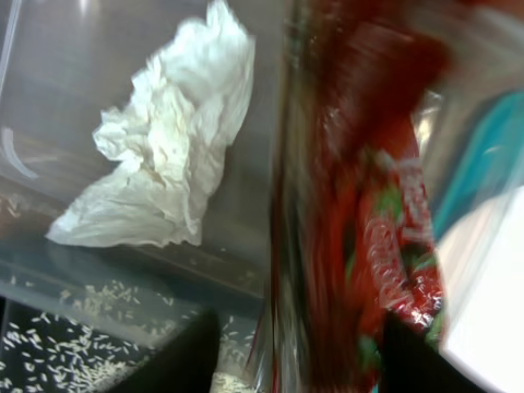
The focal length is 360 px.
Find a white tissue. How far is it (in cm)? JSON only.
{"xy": [166, 137], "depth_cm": 22.1}
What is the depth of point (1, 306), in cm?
27.5
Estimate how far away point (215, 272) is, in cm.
26.9
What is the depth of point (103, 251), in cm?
26.7
